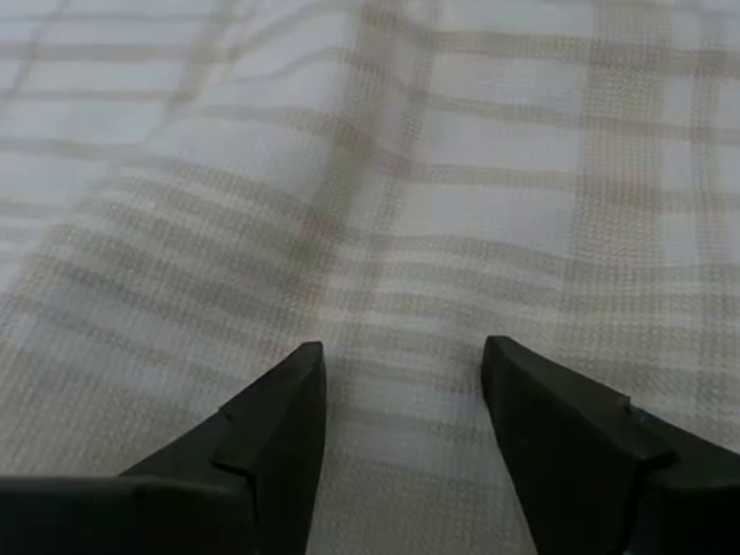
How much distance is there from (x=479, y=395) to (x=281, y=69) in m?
0.101

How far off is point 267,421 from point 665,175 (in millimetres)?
109

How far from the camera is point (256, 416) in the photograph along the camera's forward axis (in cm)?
7.1

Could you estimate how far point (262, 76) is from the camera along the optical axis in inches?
5.69

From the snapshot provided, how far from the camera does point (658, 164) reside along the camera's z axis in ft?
0.415

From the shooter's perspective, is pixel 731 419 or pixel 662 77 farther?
pixel 662 77

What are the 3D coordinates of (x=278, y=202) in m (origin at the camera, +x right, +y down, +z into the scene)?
(-0.022, -0.018, 0.123)

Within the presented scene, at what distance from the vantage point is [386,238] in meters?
0.125

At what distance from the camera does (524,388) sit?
0.278 feet

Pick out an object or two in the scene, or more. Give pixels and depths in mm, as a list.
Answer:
- cloth (366, 194): 130 mm

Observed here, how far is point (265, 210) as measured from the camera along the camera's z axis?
12.2 cm

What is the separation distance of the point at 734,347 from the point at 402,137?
0.088 meters

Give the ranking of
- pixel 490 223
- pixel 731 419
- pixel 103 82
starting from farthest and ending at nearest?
pixel 103 82 → pixel 490 223 → pixel 731 419

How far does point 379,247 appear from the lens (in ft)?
0.406

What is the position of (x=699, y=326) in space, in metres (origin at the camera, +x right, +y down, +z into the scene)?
(0.066, 0.010, 0.106)

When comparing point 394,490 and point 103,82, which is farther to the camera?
point 103,82

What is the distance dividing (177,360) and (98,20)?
0.128 meters

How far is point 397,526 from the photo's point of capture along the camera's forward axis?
98 millimetres
